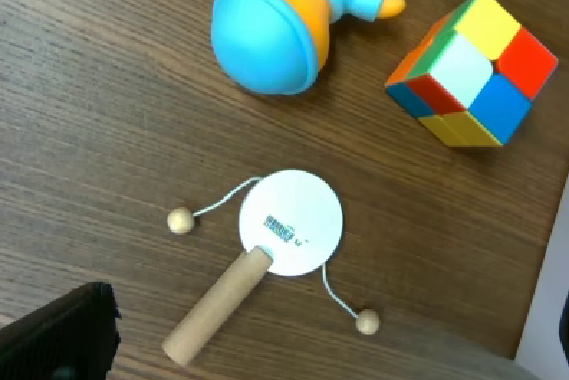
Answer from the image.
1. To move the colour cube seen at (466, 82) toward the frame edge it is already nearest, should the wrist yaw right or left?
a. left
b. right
a
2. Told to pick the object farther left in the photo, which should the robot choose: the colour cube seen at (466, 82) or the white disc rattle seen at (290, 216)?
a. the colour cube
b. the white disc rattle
b
